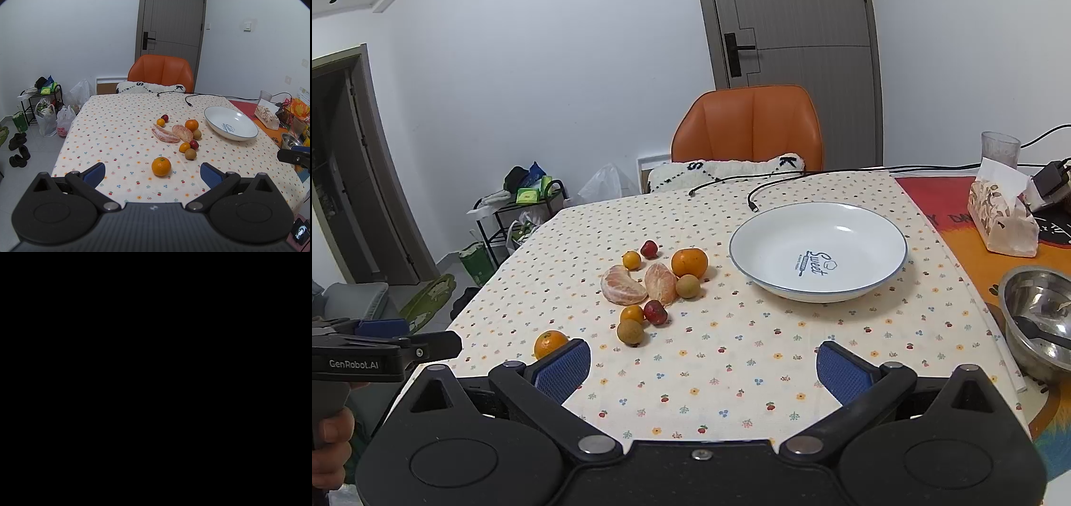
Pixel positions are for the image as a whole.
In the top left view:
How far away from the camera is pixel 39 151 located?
1.246 metres

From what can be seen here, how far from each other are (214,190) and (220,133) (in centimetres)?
36.9

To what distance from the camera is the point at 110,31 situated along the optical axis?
1382mm

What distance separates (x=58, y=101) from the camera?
1545mm

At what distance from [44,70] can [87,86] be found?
755 millimetres

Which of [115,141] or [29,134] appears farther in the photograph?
[29,134]

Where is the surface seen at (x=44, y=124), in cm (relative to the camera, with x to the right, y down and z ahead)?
(-129.0, -6.3, 134.9)

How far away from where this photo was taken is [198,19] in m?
1.446

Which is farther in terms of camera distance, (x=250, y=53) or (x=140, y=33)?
(x=140, y=33)

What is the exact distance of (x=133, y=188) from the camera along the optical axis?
0.252m

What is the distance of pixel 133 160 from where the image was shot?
1.031 ft

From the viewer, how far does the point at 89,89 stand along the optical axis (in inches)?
60.96

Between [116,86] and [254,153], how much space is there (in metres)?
1.661

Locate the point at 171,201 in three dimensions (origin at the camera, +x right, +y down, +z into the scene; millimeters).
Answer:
(32, 128, 233)

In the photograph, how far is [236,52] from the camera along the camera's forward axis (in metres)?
1.099

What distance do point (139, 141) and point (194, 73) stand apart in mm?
1835

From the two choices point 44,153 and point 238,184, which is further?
point 44,153
